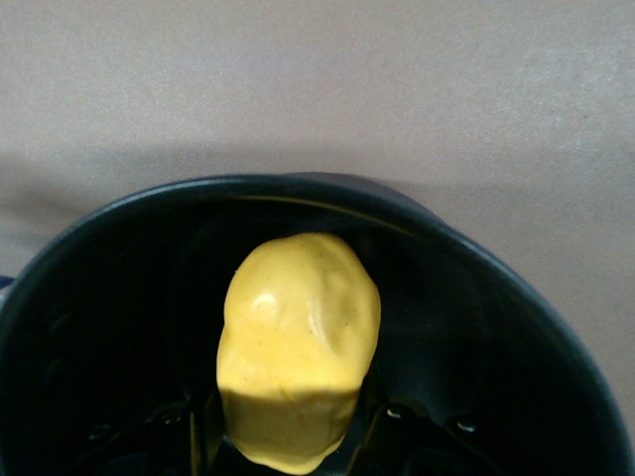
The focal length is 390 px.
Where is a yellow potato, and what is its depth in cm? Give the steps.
Position in the image: (299, 339)
Edges: (220, 340), (369, 362)
Size in pixels = √((369 - 220)² + (362 - 340)²) = 151 px
True size ≈ 5.0 cm
Depth = focal length × true size / size in pixels = 390 × 5.0 / 151 = 12.9 cm
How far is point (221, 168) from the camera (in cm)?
16.4
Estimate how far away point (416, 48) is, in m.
0.143
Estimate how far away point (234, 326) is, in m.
0.123
